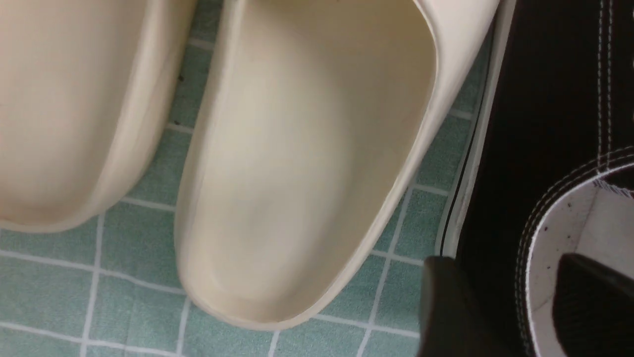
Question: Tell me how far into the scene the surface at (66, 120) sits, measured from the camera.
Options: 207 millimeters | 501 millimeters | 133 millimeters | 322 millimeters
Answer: 207 millimeters

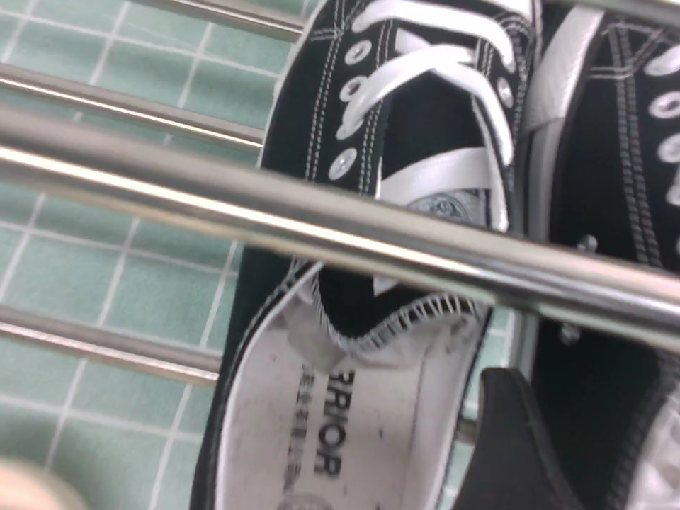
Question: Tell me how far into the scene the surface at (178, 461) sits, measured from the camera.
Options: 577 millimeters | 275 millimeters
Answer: 275 millimeters

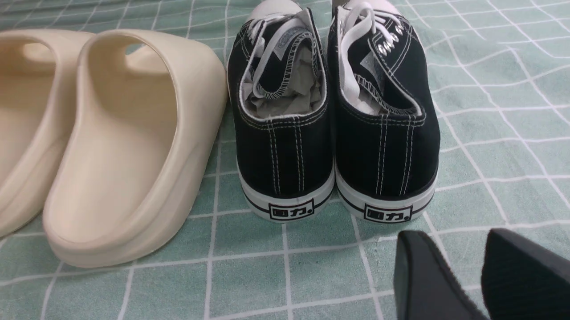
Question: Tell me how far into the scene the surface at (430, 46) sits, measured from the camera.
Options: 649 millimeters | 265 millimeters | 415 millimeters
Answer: 415 millimeters

